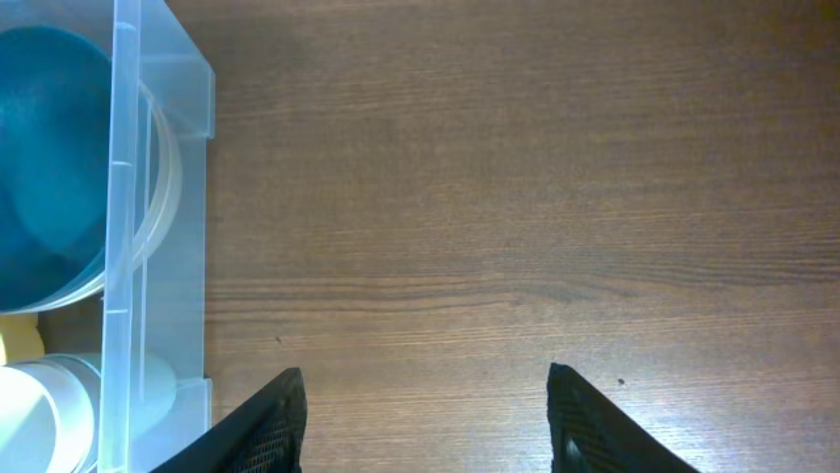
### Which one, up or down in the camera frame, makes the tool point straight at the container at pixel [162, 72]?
up

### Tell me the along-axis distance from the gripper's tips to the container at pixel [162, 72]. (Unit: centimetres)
23.9 centimeters

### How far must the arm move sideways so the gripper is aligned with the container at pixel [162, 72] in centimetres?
left: 17.8 centimeters

